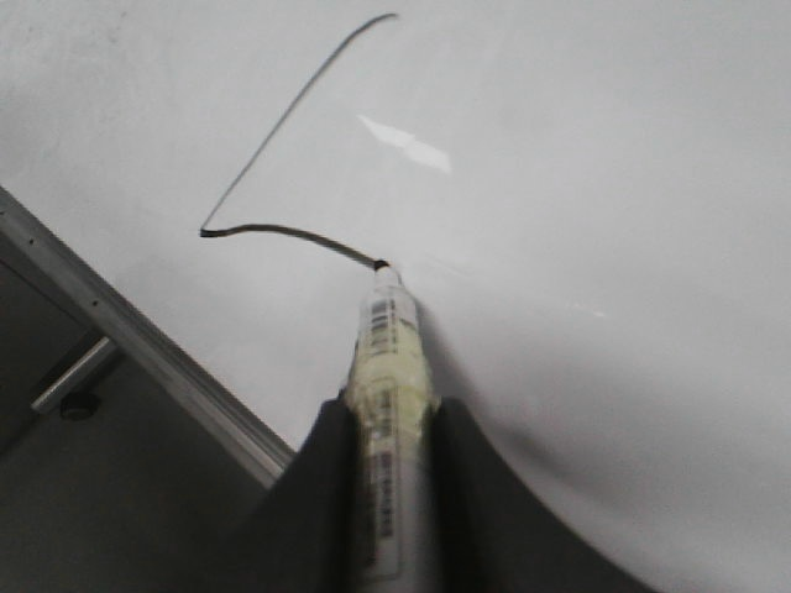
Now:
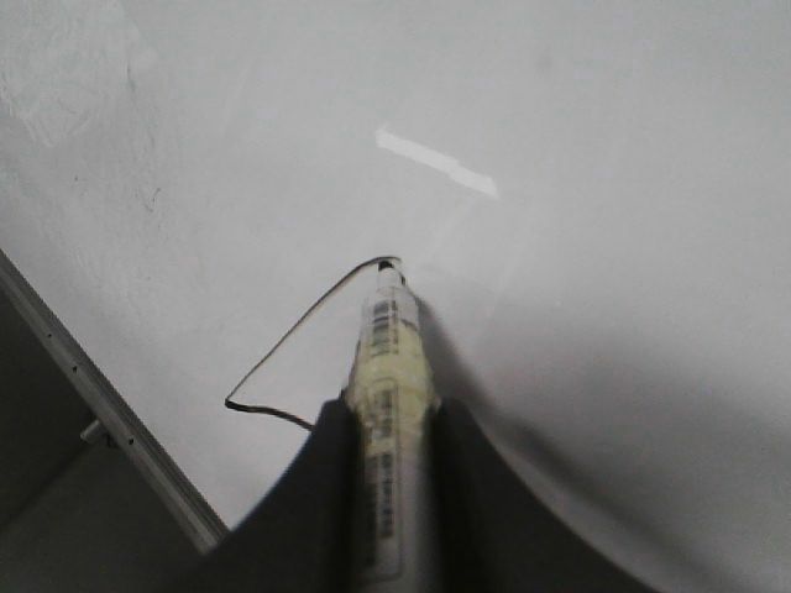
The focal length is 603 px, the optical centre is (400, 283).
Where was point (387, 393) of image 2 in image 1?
moved
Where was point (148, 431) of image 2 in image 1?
[115, 286]
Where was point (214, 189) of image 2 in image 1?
out of view
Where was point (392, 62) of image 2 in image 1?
out of view
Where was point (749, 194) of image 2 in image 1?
out of view
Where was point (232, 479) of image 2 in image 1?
[210, 318]
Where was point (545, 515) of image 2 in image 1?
on the gripper
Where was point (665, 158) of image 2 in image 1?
out of view
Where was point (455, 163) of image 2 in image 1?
out of view
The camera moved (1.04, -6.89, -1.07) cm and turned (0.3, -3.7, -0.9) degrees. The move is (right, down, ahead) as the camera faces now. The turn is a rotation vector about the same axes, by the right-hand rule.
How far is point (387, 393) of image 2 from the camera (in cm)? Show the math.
In image 1: it moved, so can't triangulate
Estimated depth ≈ 10.9 cm
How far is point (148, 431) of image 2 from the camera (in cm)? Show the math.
In image 1: (115, 286)
Lens distortion: small
With the camera's turn undone = (115, 286) rotated by (-0.3, 3.7, 0.9) degrees = (161, 285)
Shift in y = 285 − 431 = -146 px
Pixels from centre = 285 − 283 = 2 px
Depth = (focal length × move down − pixels from centre × move ahead) / shift = (603 × (-6.89) − 2 × (-1.07)) / (-146) = (-4154.67 − (-2.14)) / (-146) = -4152.53 / (-146) = 28.4 cm
